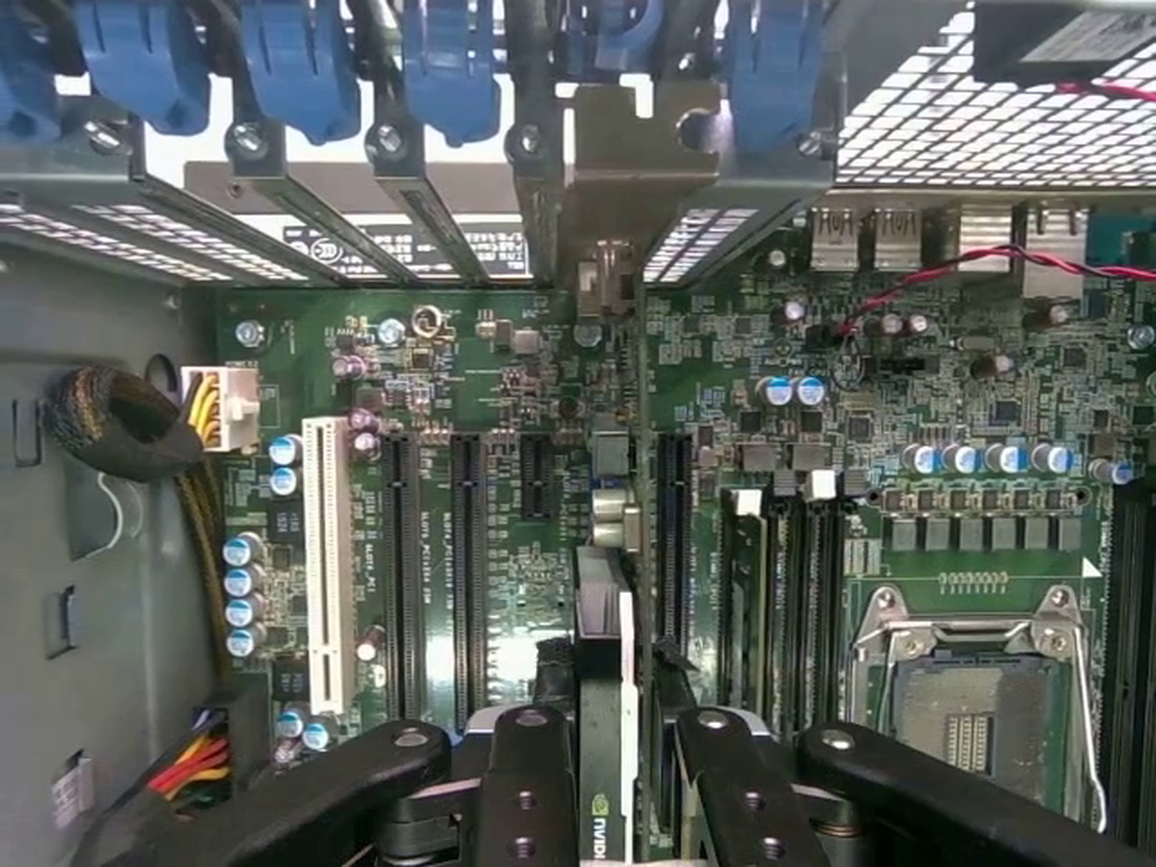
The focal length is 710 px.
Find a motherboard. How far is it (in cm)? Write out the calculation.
Position in the image: (864, 497)
Edge pixels: (225, 481), (1110, 548)
Apparent size = sqrt((1110 - 225)^2 + (548 - 481)^2) = 888 px
True size: about 27.4 cm
Distance = focal length * true size / apparent size = 710 * 27.4 / 888 = 21.9 cm
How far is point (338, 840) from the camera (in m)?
0.083
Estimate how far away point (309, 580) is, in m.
0.205
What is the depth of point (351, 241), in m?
0.152
